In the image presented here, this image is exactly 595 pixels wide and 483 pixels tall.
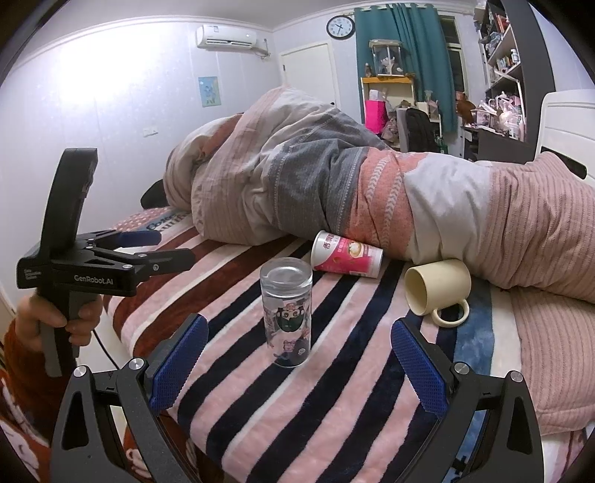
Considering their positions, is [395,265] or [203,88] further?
[203,88]

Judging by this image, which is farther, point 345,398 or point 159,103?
point 159,103

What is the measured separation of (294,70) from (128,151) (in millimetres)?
2682

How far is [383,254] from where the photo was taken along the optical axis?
43.9cm

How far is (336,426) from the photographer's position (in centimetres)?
20.5

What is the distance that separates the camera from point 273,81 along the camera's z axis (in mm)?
2855

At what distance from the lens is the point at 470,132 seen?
1.18m

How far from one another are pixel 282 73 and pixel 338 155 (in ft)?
11.99

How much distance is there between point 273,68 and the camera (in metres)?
2.76

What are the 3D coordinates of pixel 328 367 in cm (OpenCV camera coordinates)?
(4.3, 15.5, 28.0)

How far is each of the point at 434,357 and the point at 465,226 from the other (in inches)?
11.93

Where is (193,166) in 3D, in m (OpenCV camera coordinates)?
(-0.330, -0.278, 0.645)

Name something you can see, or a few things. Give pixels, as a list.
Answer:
- glass cup (286,310)

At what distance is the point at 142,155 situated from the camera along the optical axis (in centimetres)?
177.9

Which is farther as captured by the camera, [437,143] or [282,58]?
[282,58]

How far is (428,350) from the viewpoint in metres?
0.08

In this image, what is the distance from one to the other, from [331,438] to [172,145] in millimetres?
2673

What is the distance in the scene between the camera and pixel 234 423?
0.21 metres
